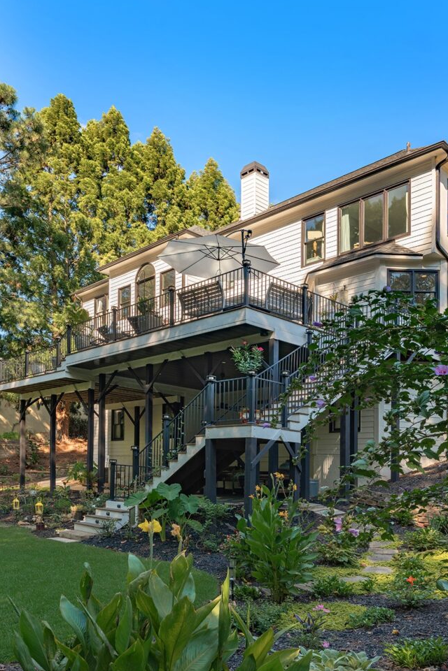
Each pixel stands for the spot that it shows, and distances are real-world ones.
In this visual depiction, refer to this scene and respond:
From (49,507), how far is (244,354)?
701 centimetres

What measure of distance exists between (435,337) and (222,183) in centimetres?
3627

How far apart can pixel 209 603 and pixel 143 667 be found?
346 mm

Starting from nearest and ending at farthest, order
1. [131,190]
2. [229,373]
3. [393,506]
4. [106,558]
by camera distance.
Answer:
[393,506] < [106,558] < [229,373] < [131,190]

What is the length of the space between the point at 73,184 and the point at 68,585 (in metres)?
28.4

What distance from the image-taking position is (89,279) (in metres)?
29.8

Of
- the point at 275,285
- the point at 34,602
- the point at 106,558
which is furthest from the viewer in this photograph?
the point at 275,285

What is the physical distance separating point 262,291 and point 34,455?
55.7 feet

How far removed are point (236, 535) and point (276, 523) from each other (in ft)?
10.7

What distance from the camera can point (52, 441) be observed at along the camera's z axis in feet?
63.1

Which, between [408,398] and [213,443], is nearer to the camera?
[408,398]

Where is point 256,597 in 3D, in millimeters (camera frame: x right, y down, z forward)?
(367, 2962, 6377)

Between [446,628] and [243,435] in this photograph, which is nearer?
[446,628]

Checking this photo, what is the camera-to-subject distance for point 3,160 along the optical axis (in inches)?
985

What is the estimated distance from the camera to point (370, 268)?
15.5 m

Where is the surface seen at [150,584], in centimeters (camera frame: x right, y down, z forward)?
(-28, 94, 214)

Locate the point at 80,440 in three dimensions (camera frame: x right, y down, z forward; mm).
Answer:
(-7913, 5796, 31278)

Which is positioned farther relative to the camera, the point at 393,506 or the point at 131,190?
the point at 131,190

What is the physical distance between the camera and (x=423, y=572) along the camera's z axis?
7.01 metres

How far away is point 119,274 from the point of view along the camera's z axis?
22.6 metres

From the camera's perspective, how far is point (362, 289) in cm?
1566

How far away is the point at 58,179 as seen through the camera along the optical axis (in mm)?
31335

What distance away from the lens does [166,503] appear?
1057cm
